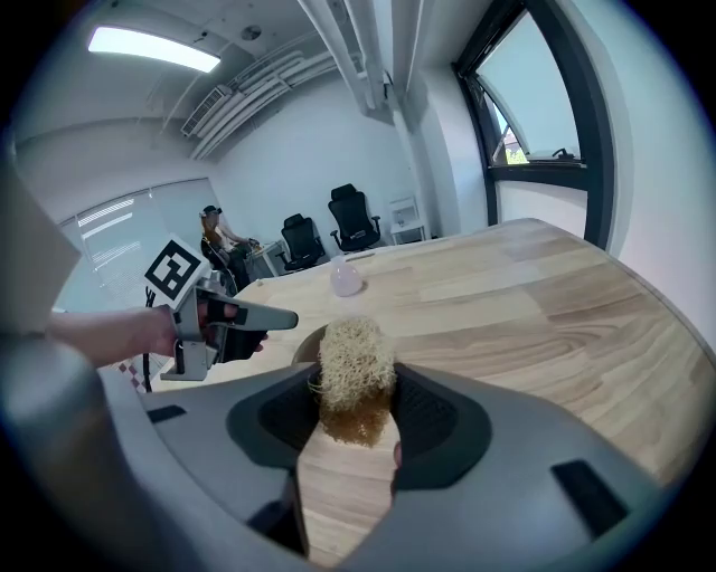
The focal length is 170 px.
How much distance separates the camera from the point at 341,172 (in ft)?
6.917

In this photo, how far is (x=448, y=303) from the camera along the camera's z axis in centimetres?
27.3

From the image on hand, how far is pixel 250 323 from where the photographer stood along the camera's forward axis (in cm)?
17.2

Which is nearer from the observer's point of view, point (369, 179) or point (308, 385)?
point (308, 385)

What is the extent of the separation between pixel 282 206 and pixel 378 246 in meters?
1.663

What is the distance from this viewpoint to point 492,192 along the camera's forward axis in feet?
3.311

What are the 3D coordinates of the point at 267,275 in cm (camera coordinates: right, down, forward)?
(-149.6, -12.4, 261.5)

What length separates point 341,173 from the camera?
2114 millimetres

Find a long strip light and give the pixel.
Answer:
[151,48]

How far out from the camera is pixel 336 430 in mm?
77

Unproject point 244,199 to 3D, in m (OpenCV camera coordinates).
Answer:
(-1.976, -1.457, 2.444)

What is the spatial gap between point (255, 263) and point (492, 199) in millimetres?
3127

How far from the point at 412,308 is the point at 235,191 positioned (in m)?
3.513

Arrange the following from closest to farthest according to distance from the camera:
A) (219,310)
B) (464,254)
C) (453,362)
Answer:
(219,310) < (453,362) < (464,254)

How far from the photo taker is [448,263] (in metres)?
0.384

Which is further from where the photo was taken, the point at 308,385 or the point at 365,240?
the point at 365,240

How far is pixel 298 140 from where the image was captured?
1939mm

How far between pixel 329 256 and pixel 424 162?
1.876m
